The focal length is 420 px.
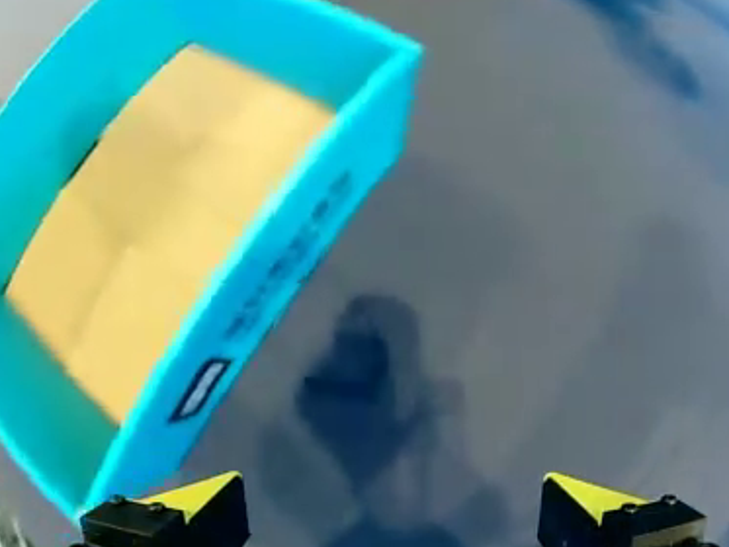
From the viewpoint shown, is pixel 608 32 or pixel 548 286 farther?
pixel 608 32

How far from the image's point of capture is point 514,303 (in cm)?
34.3

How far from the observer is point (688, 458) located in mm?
309

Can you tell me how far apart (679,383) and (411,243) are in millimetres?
315

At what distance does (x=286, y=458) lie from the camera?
1.040ft

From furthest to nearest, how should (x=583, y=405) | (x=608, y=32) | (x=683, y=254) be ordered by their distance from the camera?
1. (x=608, y=32)
2. (x=683, y=254)
3. (x=583, y=405)

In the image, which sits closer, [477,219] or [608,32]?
[477,219]

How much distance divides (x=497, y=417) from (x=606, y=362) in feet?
0.397

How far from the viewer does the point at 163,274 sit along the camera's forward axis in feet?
1.125

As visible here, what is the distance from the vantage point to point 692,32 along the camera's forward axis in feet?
1.443

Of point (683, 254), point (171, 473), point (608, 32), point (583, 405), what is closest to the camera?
point (171, 473)

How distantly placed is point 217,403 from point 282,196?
20.1 centimetres

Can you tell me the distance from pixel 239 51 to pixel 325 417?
1.166 feet

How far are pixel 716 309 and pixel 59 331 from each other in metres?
0.705

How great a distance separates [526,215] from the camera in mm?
360

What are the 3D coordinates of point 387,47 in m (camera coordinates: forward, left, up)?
(0.242, -0.013, 0.148)

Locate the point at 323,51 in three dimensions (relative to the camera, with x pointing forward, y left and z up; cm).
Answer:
(28.7, 3.4, 17.2)

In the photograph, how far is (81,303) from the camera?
33.6 cm

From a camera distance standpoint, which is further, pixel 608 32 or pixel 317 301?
pixel 608 32

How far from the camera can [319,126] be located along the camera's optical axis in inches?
14.64

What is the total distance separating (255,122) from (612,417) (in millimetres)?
442

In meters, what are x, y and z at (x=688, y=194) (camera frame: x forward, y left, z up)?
(0.371, -0.375, 0.108)

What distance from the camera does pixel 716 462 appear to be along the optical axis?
30.6cm
